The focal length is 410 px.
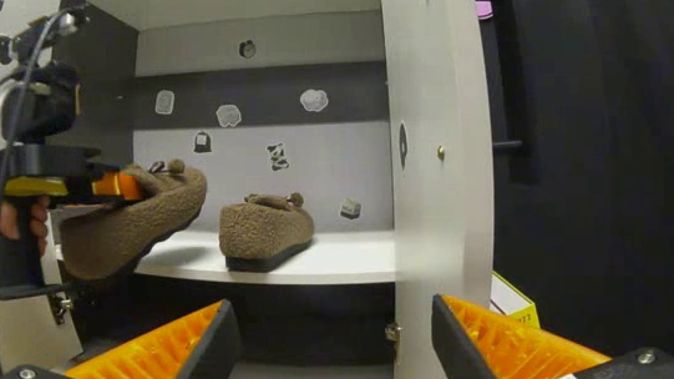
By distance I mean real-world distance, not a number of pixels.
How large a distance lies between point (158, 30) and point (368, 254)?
0.679 metres

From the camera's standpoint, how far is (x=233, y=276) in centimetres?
51.1

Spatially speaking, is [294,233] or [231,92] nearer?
[294,233]

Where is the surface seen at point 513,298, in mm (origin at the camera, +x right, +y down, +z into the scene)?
(257, 193, 536)

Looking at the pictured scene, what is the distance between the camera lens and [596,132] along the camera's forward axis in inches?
31.91

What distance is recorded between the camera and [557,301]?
0.845 metres

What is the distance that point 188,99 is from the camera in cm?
77.4

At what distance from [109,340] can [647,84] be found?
1.245 metres

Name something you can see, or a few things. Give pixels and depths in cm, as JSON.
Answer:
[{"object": "shelf", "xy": [338, 262], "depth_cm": 54.9}, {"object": "yellow box", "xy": [518, 299], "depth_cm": 52.7}]

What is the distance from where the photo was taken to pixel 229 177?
0.795 metres

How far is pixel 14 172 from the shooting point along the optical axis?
0.798 feet

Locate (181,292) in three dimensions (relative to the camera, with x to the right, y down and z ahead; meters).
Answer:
(-0.321, 0.259, 0.783)

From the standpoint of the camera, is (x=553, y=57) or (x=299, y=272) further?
(x=553, y=57)

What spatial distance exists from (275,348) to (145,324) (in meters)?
0.250

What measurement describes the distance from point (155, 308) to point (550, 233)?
2.852 ft

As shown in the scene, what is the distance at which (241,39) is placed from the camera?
75.7cm

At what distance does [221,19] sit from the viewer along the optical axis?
2.362ft

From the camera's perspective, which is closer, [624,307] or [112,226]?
[112,226]
